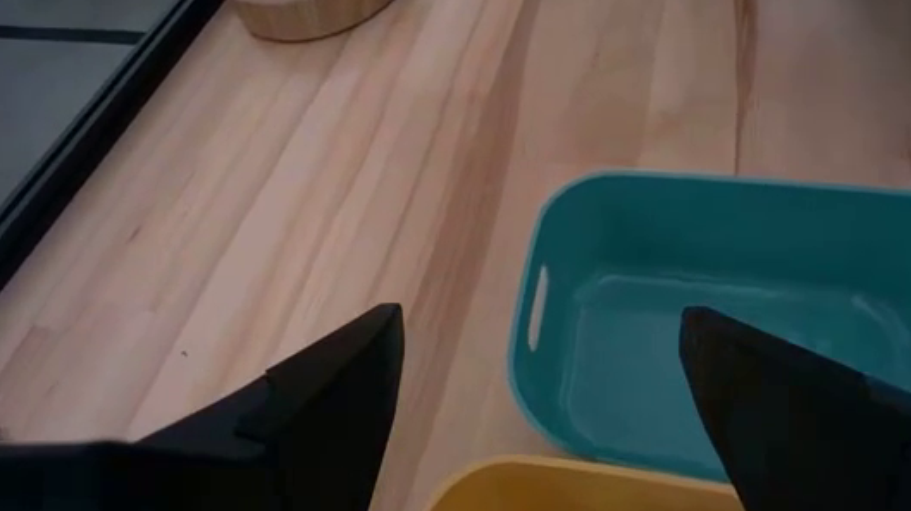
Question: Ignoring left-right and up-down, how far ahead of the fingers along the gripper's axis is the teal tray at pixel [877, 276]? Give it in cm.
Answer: ~9.9cm

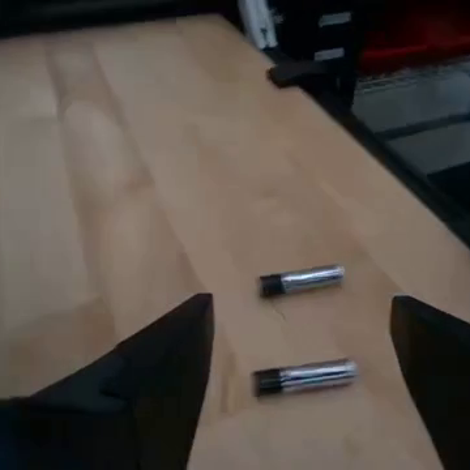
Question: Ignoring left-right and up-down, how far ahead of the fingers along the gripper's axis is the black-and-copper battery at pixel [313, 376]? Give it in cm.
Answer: ~5.3cm

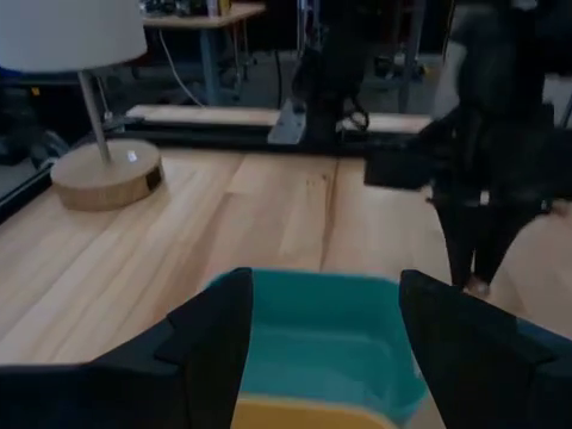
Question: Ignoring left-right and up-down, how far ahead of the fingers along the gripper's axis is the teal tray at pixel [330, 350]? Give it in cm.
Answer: ~15.4cm

